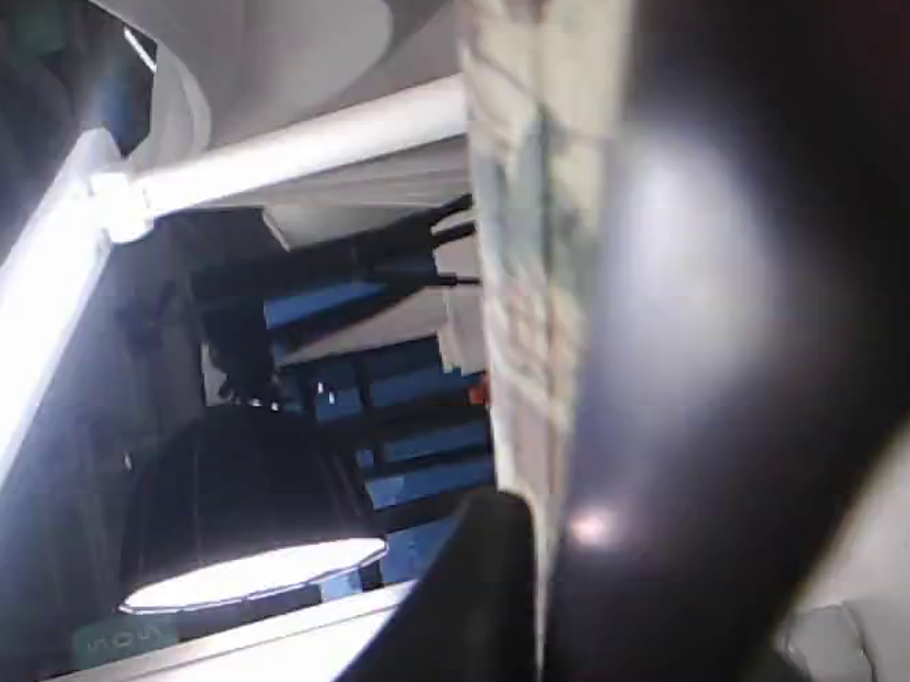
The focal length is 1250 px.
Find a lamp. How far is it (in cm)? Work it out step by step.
Location: (247, 527)
Edges: (125, 529), (357, 471)
Apparent size = √((357 − 125)² + (529 − 471)²) = 239 px
Actual size ≈ 69.0 cm
Distance = focal length × actual size / apparent size = 1250 × 69.0 / 239 = 360.9 cm
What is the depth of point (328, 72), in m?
2.366
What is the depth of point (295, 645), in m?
3.890
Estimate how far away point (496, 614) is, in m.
0.090
